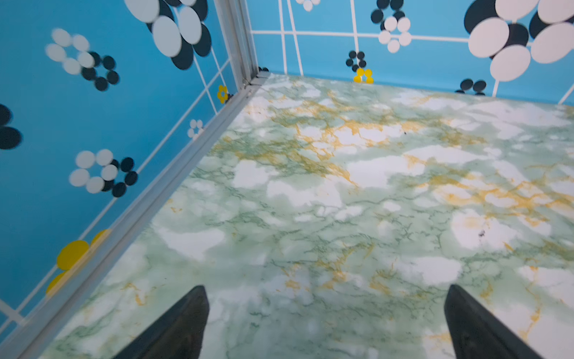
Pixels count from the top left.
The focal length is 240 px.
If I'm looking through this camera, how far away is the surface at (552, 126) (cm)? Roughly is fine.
It's about 28 centimetres away.
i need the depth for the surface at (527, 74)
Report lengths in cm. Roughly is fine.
The depth is 33 centimetres.
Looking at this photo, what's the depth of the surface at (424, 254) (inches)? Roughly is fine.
8 inches, roughly.
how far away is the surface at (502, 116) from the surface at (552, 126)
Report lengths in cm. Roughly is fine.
I get 6 centimetres.
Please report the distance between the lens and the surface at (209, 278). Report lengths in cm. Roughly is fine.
22 centimetres from the camera.
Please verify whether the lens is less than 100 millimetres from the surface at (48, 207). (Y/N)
N
